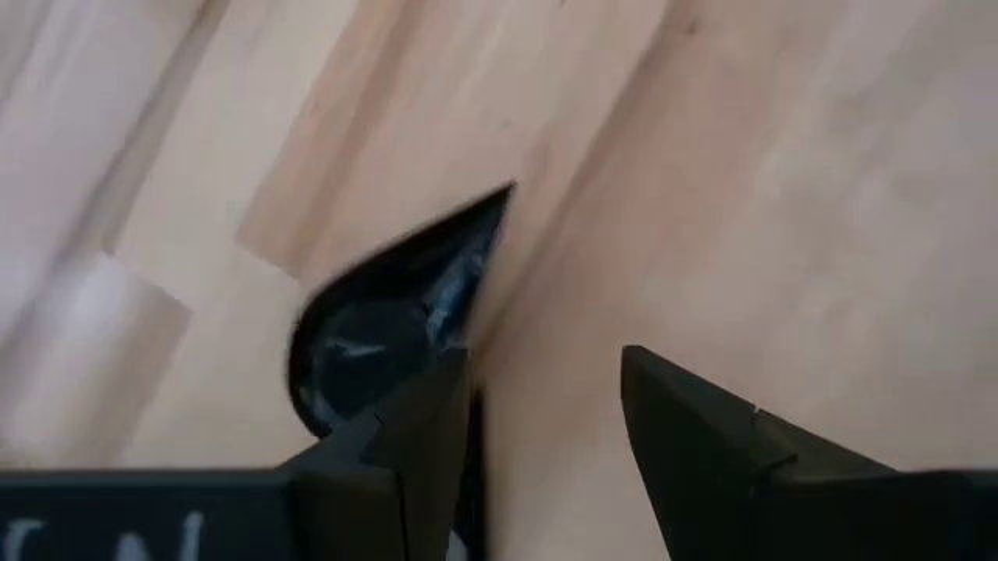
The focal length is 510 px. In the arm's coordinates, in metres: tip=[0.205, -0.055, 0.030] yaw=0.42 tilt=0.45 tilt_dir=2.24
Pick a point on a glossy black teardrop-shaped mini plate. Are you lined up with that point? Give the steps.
Glossy black teardrop-shaped mini plate: pixel (382, 320)
Where the gripper would land: (554, 361)
Error right in the image ~ -0.051 m
Error up in the image ~ 0.013 m
Image right, in the arm's axes = (cos(yaw), sin(yaw)) = (cos(0.42), sin(0.42)) = (0.913, 0.408)
Image up, in the arm's axes = (-sin(yaw), cos(yaw)) = (-0.408, 0.913)
Move = error right * image right + error up * image up = -0.051 * (0.913, 0.408) + 0.013 * (-0.408, 0.913) = (-0.052, -0.009) m
Target = tip + move = (0.205, -0.055) + (-0.052, -0.009) = (0.153, -0.064) m
Length of the move = sqrt((-0.052)**2 + (-0.009)**2) = 0.053 m
Lined up (within 0.02 m)? 0.053 >= 0.02, so no
